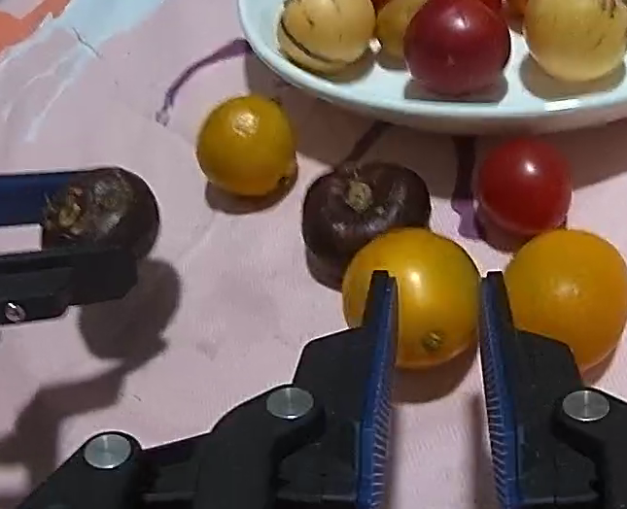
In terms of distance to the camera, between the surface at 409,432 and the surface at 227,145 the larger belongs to the surface at 227,145.
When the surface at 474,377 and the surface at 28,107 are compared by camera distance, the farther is the surface at 28,107.
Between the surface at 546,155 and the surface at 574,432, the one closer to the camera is the surface at 574,432.
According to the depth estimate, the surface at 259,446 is 0.08 m from the camera.
